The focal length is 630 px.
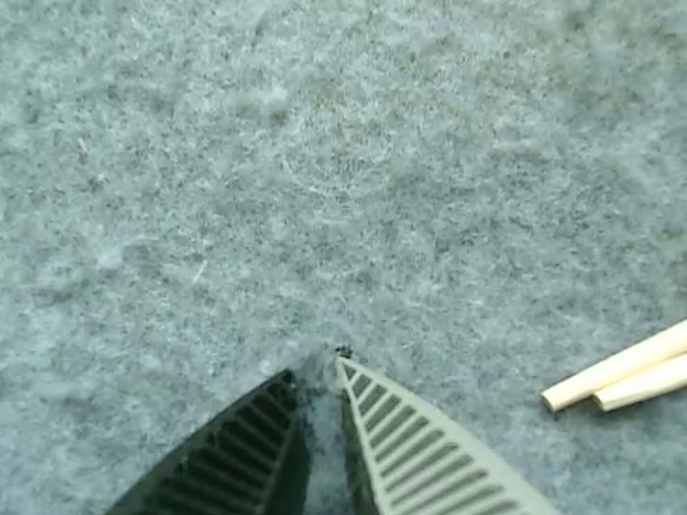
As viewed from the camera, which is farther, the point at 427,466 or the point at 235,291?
the point at 235,291

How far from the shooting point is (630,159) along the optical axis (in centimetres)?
13.1

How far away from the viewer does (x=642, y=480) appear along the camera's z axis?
4.93 inches

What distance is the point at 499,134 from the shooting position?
0.134m

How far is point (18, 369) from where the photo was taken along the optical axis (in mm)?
139

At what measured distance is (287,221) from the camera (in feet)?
0.450

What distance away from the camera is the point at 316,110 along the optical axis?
0.139m

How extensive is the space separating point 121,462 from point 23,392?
2.7cm

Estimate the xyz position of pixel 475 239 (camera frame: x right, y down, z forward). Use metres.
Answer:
(0.028, -0.004, 0.133)

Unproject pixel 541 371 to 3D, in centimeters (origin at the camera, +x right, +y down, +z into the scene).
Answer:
(4.1, 2.3, 12.9)

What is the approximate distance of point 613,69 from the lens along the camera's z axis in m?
0.133

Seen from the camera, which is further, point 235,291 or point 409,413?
point 235,291

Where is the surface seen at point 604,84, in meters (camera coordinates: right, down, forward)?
(0.055, -0.036, 0.133)

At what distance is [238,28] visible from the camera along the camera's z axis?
0.142m

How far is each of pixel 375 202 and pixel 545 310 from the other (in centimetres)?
4.2

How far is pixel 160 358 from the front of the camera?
0.449 ft

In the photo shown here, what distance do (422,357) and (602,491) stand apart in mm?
44

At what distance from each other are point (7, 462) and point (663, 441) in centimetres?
13.7

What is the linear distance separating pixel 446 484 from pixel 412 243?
0.057 m

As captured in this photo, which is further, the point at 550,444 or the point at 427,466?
the point at 550,444

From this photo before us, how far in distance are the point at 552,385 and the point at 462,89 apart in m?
0.065
